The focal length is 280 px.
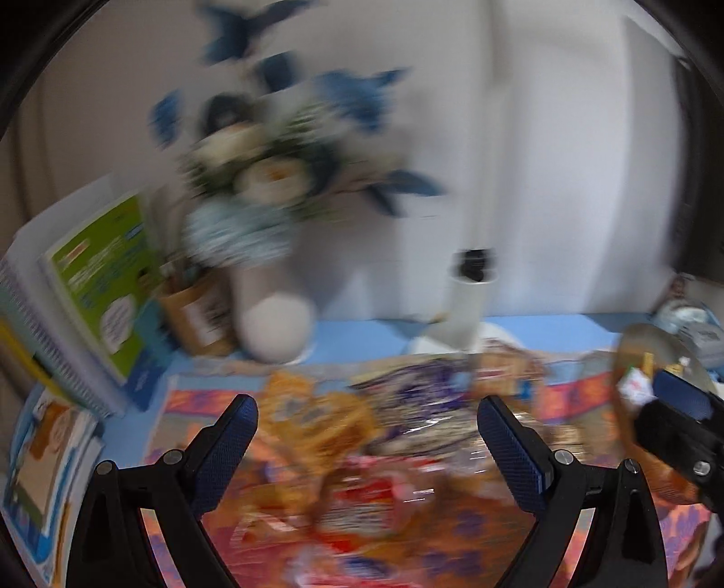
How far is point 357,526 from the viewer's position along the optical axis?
7.48 inches

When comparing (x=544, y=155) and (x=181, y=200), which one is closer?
(x=544, y=155)

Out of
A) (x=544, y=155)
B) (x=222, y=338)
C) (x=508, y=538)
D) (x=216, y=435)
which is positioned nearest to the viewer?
(x=216, y=435)

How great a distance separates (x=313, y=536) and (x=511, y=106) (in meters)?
0.460

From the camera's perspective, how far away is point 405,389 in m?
0.243

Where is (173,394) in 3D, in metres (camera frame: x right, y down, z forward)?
(-0.252, 0.101, 0.296)

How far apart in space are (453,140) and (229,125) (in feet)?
0.732

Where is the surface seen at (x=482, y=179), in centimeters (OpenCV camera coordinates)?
(13.4, -15.7, 26.7)

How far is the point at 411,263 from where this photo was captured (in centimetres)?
34.9

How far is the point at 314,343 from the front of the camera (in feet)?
1.242

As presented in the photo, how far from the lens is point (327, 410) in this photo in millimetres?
232

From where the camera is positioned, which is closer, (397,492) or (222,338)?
(397,492)

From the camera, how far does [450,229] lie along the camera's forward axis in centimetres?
31.3

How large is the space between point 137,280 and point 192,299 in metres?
0.107

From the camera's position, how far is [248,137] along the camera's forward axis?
0.171 metres

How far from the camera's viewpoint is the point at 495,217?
29.6 cm

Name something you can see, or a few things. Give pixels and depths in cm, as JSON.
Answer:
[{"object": "white rack", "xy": [461, 313], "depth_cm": 29.6}, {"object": "purple packet", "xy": [421, 398], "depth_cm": 22.6}, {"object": "red-and-white packet", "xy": [362, 498], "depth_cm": 20.6}, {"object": "orange packet", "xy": [312, 421], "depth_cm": 22.3}]

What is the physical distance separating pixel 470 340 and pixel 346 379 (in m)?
0.156
